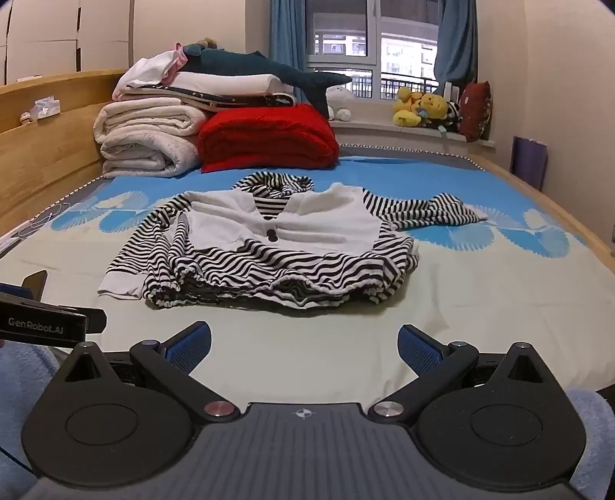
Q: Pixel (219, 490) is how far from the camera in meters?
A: 0.034 meters.
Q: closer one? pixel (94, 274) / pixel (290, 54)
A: Pixel (94, 274).
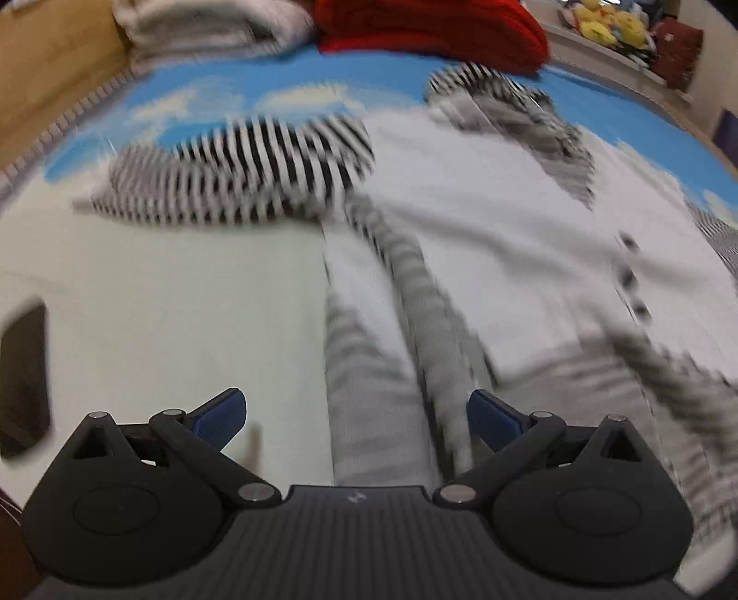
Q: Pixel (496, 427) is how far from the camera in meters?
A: 0.113 meters.
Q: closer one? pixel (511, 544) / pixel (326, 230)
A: Pixel (511, 544).
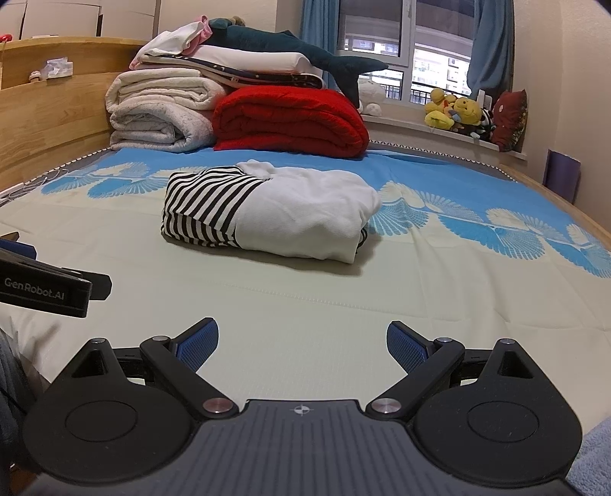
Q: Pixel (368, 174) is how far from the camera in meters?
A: 0.816 meters.
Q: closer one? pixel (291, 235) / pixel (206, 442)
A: Pixel (206, 442).
